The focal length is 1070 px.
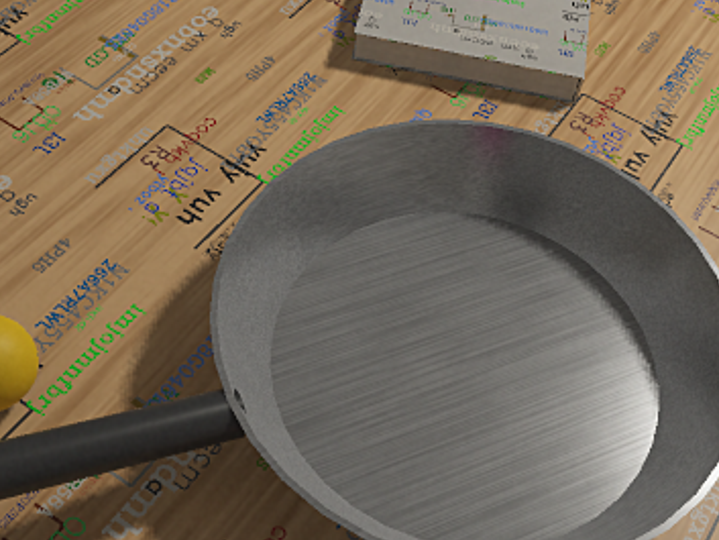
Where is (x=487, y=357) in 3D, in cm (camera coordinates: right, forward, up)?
(6.1, 51.1, -4.2)

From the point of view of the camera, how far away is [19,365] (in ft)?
1.484

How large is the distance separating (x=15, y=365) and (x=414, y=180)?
21.9cm

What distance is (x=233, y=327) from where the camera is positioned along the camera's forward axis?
18.63 inches

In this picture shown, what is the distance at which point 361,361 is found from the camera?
0.503 m

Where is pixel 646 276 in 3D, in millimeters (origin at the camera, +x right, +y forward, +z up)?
(142, 531, -3)

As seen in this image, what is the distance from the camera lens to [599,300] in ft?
1.766

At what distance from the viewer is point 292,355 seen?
502 mm

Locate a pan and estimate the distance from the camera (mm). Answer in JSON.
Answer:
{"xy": [418, 361], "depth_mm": 506}

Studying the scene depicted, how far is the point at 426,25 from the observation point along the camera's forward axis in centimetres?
62.5

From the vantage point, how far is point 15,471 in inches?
15.58

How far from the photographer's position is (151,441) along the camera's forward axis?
42.0cm
